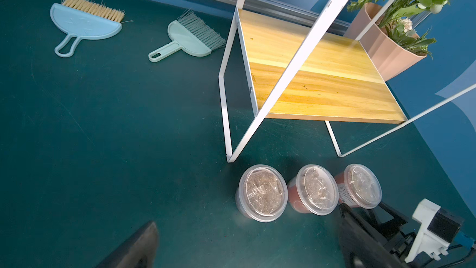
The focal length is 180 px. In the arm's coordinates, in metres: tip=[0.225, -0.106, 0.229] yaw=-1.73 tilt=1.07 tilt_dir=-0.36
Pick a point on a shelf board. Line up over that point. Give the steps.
Shelf board: pixel (337, 88)
Going straight down, the gripper lands at: (199, 234)
Gap right in the picture ≈ 0.172 m
Gap up in the picture ≈ 0.183 m
Picture right, in the arm's axes = (cos(yaw), sin(yaw)) = (cos(-1.73), sin(-1.73)) = (-0.159, -0.987)
Picture up, in the arm's axes = (-sin(yaw), cos(yaw)) = (0.987, -0.159)
Move = gap right × picture right + gap up × picture up = 0.172 × (-0.159, -0.987) + 0.183 × (0.987, -0.159) = (0.153, -0.199) m
New position = tip + move = (0.225, -0.106) + (0.153, -0.199) = (0.378, -0.305) m
Length of the move = √(0.153² + (-0.199)²) = 0.251 m
Already lined up (within 0.02 m)? 0.251 ≥ 0.02, so no
